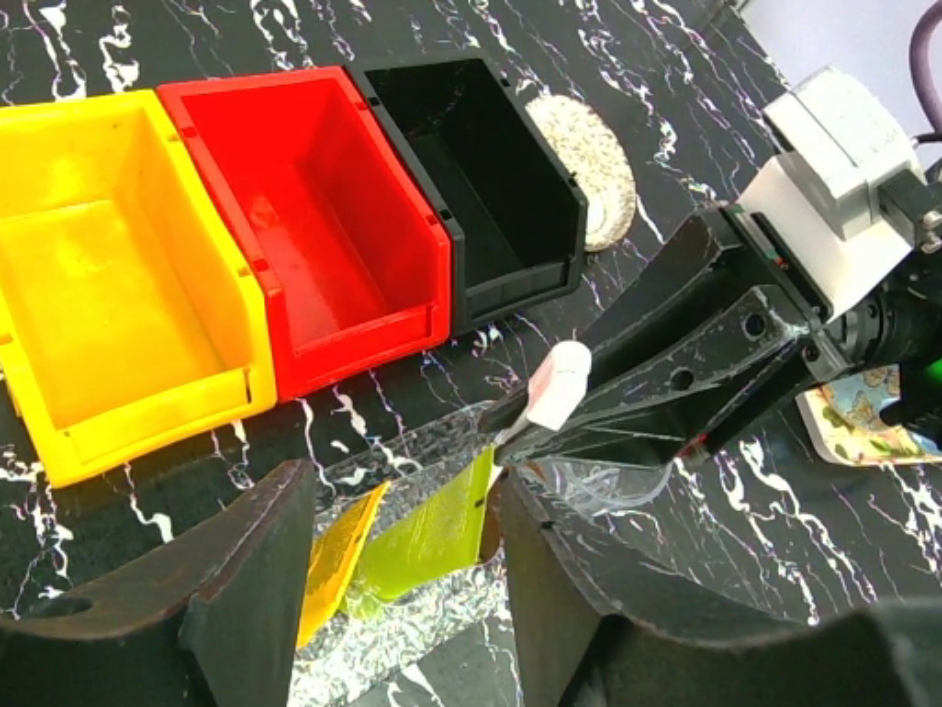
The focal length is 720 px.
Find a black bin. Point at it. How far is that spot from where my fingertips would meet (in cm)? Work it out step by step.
Where the fingertips would meet: pixel (404, 481), depth ≈ 14.9 cm
Black bin: pixel (511, 208), depth ≈ 53.0 cm
Ahead = object depth - fingertip depth = 53.0 - 14.9 = 38.1 cm
Right of the fingertips ≈ 7.4 cm
Down from the fingertips ≈ -15.3 cm
Total distance = sqrt(ahead^2 + right^2 + down^2) = sqrt(38.1^2 + 7.4^2 + (-15.3)^2) = 41.7 cm
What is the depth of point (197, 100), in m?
0.402
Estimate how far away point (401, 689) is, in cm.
38.3
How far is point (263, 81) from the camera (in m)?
0.421
